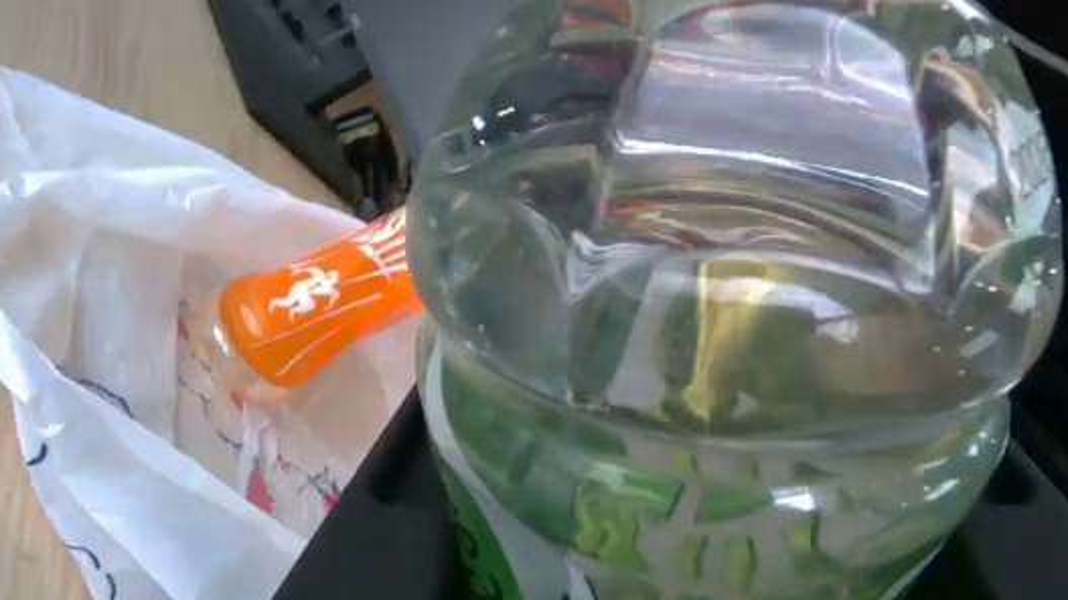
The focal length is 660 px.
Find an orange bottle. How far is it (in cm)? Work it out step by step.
Location: (296, 311)
Endpoints: (294, 262), (334, 355)
Size in the image = √((334 − 294)² + (355 − 262)²) = 101 px
True size ≈ 5.4 cm
Distance = focal length × true size / size in the image = 660 × 5.4 / 101 = 35.3 cm
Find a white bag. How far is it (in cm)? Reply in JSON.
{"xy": [189, 481], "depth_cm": 22.9}
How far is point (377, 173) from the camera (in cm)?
82.6
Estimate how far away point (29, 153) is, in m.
0.258
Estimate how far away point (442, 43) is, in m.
0.728
